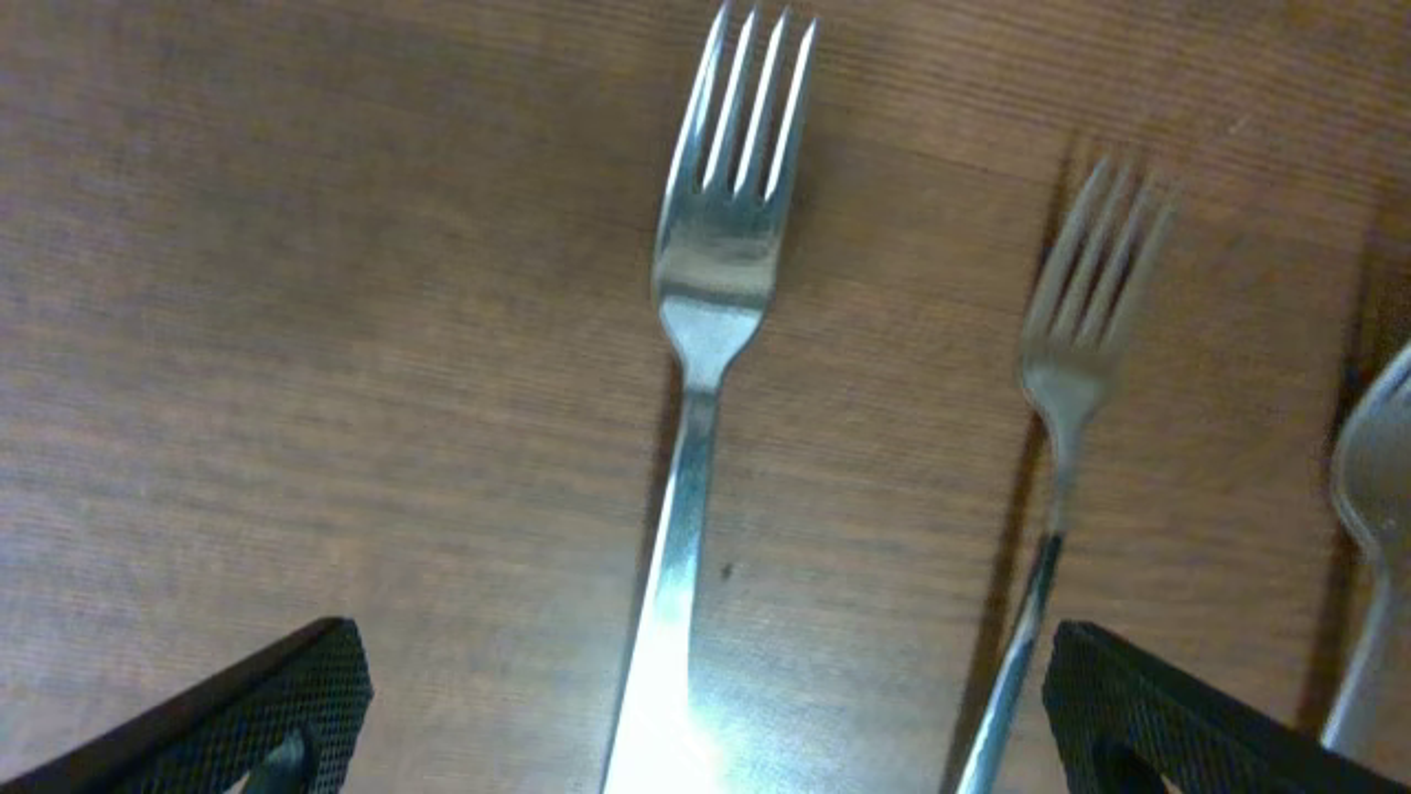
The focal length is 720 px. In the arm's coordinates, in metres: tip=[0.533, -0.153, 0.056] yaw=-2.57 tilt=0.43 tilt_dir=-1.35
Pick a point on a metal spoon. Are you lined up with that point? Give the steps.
Metal spoon: pixel (1374, 440)
Spot straight below the gripper: (655, 546)
Offset right in the image ≈ 0.174 m
Offset up in the image ≈ 0.023 m
Image right, in the arm's axes = (cos(yaw), sin(yaw)) = (cos(-2.57), sin(-2.57)) = (-0.841, -0.541)
Image up, in the arm's axes = (-sin(yaw), cos(yaw)) = (0.541, -0.841)
Move = offset right × image right + offset up × image up = 0.174 × (-0.841, -0.541) + 0.023 × (0.541, -0.841) = (-0.134, -0.113) m
Target = tip + move = (0.533, -0.153) + (-0.134, -0.113) = (0.399, -0.266) m
Distance to move = √((-0.134)² + (-0.113)²) = 0.175 m
Lined up (within 0.02 m)? 0.175 ≥ 0.02, so no
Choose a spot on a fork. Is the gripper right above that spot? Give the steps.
Fork: pixel (1074, 334)
Spot straight below the gripper: (655, 546)
Offset right in the image ≈ 0.096 m
Offset up in the image ≈ 0.048 m
Image right, in the arm's axes = (cos(yaw), sin(yaw)) = (cos(-2.57), sin(-2.57)) = (-0.841, -0.541)
Image up, in the arm's axes = (-sin(yaw), cos(yaw)) = (0.541, -0.841)
Move = offset right × image right + offset up × image up = 0.096 × (-0.841, -0.541) + 0.048 × (0.541, -0.841) = (-0.055, -0.092) m
Target = tip + move = (0.533, -0.153) + (-0.055, -0.092) = (0.478, -0.245) m
Distance to move = √((-0.055)² + (-0.092)²) = 0.107 m
Lined up (within 0.02 m)? 0.107 ≥ 0.02, so no
